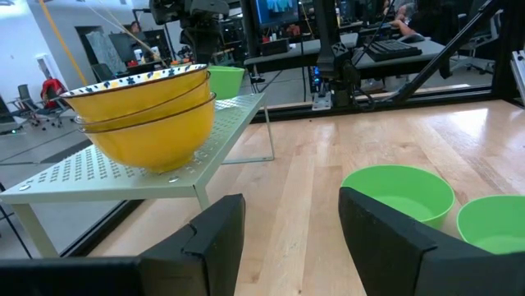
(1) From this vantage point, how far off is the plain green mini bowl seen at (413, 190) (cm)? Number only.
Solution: 34.0
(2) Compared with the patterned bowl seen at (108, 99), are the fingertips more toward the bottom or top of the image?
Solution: bottom
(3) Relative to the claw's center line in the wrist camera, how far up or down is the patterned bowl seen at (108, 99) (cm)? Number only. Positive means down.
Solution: -2.6
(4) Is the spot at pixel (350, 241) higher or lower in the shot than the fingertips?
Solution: lower
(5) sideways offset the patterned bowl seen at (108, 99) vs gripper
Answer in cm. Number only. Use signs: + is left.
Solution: 11.8
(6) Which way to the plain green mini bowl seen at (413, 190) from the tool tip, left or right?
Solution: right
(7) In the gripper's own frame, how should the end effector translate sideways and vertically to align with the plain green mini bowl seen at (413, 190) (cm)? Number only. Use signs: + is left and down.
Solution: (-18.0, 10.9)
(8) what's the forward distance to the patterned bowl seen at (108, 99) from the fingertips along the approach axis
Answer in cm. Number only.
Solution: 8.6
